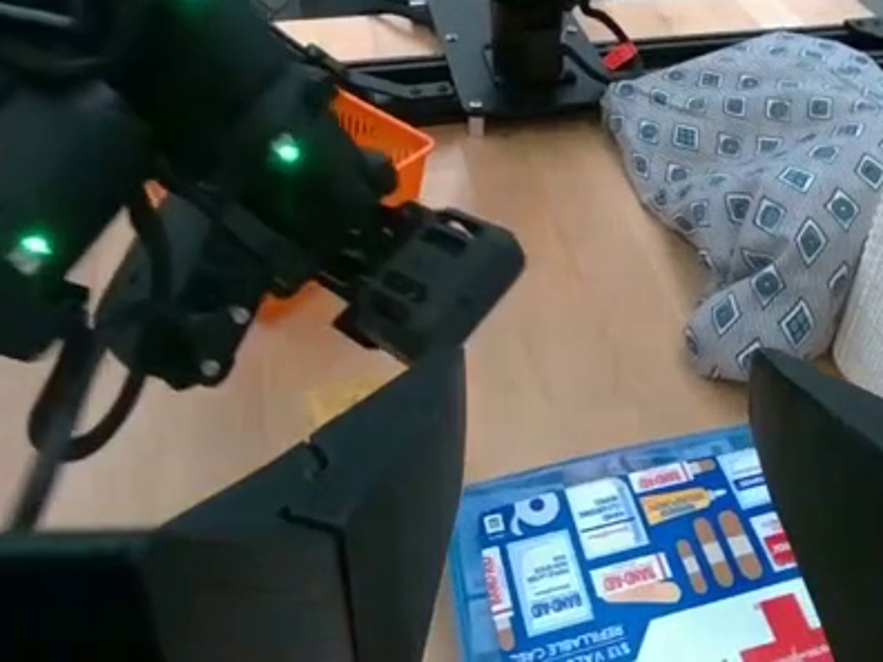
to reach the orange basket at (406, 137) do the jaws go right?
no
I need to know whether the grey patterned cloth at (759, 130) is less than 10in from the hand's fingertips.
no
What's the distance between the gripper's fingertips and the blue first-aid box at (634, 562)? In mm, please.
199mm
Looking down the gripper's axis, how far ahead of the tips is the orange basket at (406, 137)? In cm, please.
35.3cm
